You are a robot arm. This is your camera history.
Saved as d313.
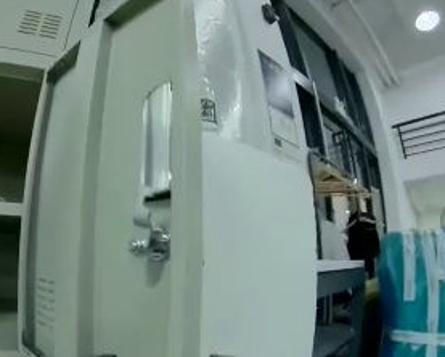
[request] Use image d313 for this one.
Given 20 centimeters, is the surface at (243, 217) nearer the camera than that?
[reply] nope
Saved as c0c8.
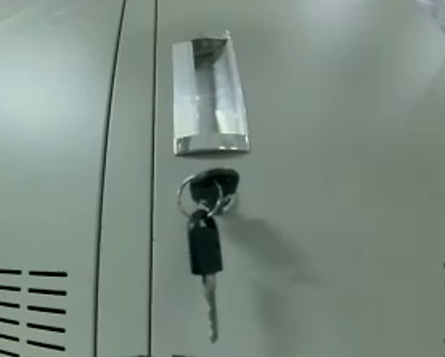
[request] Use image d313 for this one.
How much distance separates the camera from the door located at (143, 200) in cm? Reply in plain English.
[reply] The camera is separated from the door located at (143, 200) by 16.9 centimeters.
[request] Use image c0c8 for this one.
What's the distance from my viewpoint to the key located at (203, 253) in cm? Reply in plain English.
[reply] From where the picture was taken, the key located at (203, 253) is about 9.0 centimeters away.
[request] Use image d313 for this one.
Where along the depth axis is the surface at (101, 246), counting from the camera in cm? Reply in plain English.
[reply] Seen from the camera, the surface at (101, 246) lies at a depth of 17.8 centimeters.
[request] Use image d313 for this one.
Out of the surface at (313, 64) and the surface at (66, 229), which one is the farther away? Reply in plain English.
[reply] Given the surface at (313, 64) and the surface at (66, 229), the farther one from the lens is the surface at (313, 64).
